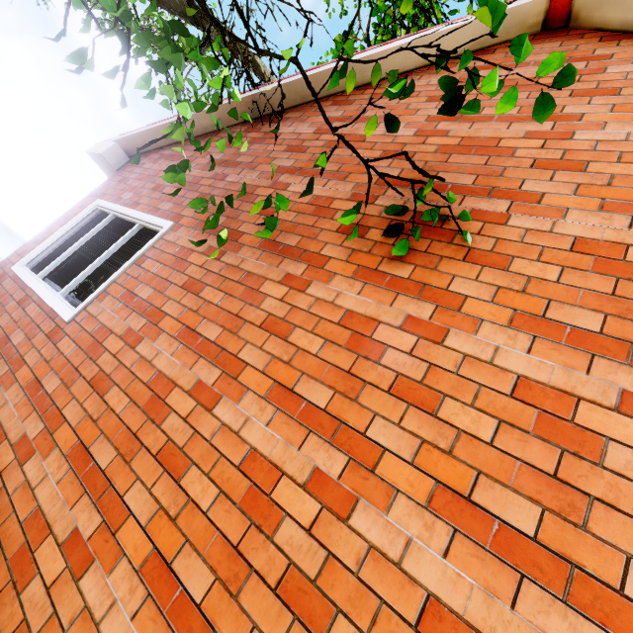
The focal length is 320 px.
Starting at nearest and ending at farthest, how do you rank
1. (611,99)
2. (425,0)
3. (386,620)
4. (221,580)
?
(386,620) → (221,580) → (611,99) → (425,0)

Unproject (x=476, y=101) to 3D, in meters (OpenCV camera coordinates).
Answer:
(0.82, -1.10, 1.62)

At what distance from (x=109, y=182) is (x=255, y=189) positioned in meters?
2.97

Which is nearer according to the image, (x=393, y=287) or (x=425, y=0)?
(x=393, y=287)

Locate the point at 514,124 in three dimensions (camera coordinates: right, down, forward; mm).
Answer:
(1672, -1622, 2668)

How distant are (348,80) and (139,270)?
2.53 meters

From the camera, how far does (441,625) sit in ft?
3.72

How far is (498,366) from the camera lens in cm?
159

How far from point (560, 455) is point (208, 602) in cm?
163

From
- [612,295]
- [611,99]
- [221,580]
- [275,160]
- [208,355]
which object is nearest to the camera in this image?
[221,580]

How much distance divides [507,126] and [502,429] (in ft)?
8.49

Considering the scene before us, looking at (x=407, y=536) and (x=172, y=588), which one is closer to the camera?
(x=407, y=536)

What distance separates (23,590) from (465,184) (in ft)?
12.1

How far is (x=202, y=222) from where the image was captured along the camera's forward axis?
129 inches

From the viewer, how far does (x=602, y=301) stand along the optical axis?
162cm

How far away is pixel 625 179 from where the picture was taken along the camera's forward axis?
2006mm

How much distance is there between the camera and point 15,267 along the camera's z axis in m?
3.96

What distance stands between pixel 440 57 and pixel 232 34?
4.31 meters

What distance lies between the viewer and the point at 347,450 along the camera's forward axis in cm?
157

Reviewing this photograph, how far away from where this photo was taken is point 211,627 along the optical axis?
1.33m

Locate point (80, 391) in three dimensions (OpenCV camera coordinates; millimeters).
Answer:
(-1774, 562, 2381)

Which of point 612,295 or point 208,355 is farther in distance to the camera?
point 208,355

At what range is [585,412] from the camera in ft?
4.50
